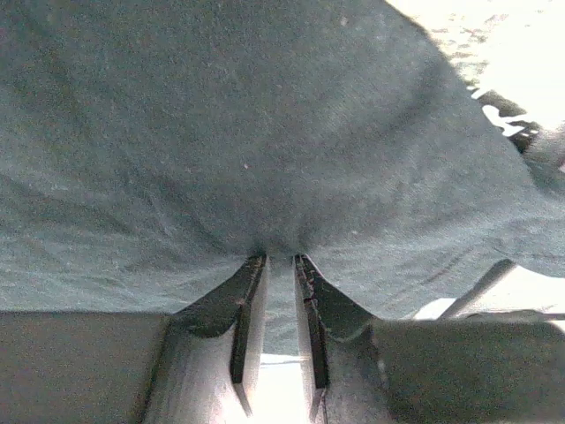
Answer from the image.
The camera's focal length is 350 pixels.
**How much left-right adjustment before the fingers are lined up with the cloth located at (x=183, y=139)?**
27 mm to the left

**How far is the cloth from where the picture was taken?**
97 mm

